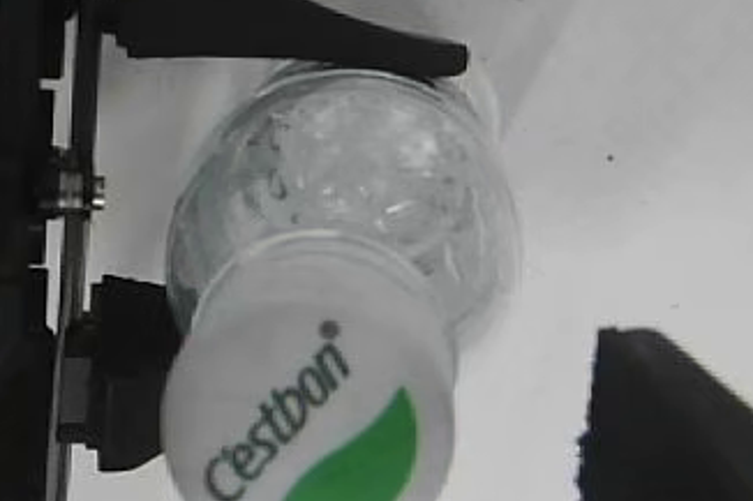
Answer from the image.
gripper to the white cap move?? left right up down fwd back
Reply in plain English.
=> Approximately 0.0 inches to the left, 0.3 inches up and 0.1 inches back.
Where is the bottle relative to my fingertips, in my own frame? Reply in plain English.
=> 0.1 inches to the left, 0.5 inches up and 0.2 inches forward.
